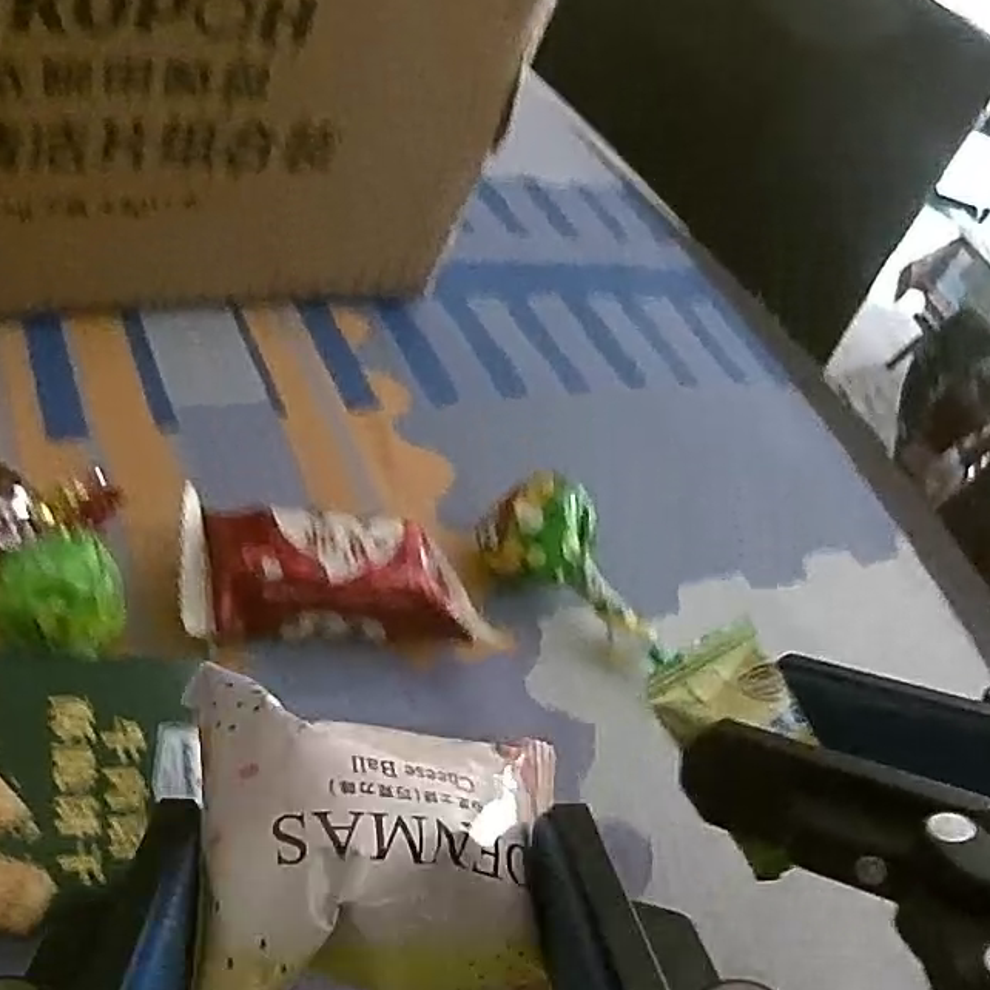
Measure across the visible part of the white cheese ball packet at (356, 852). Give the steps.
Real size: about 3.8 cm
Edge pixels: (205, 852), (523, 852)
Apparent size = 523 - 205 = 318 px
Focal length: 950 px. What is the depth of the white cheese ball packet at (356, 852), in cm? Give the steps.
Distance from the camera = focal length * real size / apparent size = 950 * 3.8 / 318 = 11.4 cm
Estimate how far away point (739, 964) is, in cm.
17.4
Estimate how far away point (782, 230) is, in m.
0.62
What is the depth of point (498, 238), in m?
0.31
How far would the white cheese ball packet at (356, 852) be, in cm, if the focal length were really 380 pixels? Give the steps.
Distance from the camera = focal length * real size / apparent size = 380 * 3.8 / 318 = 4.5 cm
